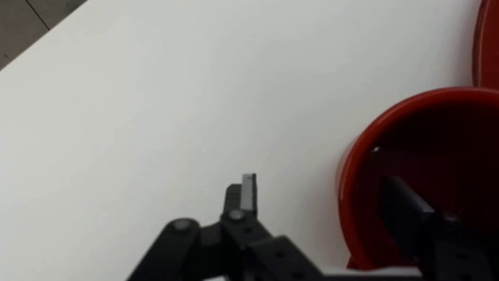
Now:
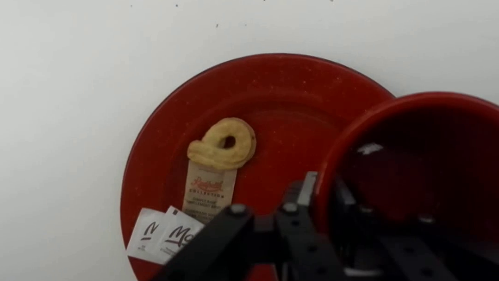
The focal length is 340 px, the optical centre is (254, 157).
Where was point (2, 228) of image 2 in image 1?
hidden
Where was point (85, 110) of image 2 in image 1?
[353, 36]
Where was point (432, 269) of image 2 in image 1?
on the gripper
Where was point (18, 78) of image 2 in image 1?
[250, 31]
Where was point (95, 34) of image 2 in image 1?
out of view
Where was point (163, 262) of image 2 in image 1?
out of view
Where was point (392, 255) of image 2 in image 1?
on the gripper
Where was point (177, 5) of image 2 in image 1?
out of view
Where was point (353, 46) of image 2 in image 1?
out of view
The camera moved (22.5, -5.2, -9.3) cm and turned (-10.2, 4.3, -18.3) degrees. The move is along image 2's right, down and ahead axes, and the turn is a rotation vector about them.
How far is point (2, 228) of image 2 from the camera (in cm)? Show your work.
Match in image 1: hidden, so can't triangulate
Depth ≈ 33.0 cm
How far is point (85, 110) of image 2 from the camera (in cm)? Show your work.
Match in image 1: (353, 36)
Lens distortion: small
Corrected for the turn = (353, 36) rotated by (10.2, -4.3, 18.3) degrees = (377, 4)
Shift in x = 377 − 85 = 292 px
Pixels from centre = 377 − 254 = 123 px
Depth = (focal length × move right − pixels from centre × move ahead) ÷ shift = (340 × 22.5 − 123 × (-9.3)) ÷ 292 = (7650 − (-1143.9)) ÷ 292 = 8793.9 ÷ 292 = 30.1 cm
